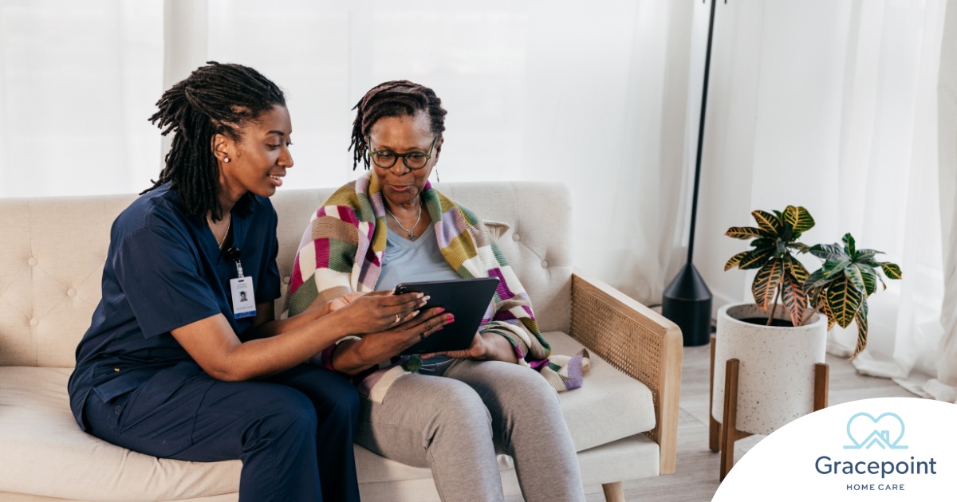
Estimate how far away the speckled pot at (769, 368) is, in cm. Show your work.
Edges: (752, 302), (752, 434)
Real size: about 33.3 cm
Size in pixels = 434 - 302 = 132 px
Focal length: about 910 px
Depth = focal length * real size / size in pixels = 910 * 33.3 / 132 = 229.6 cm
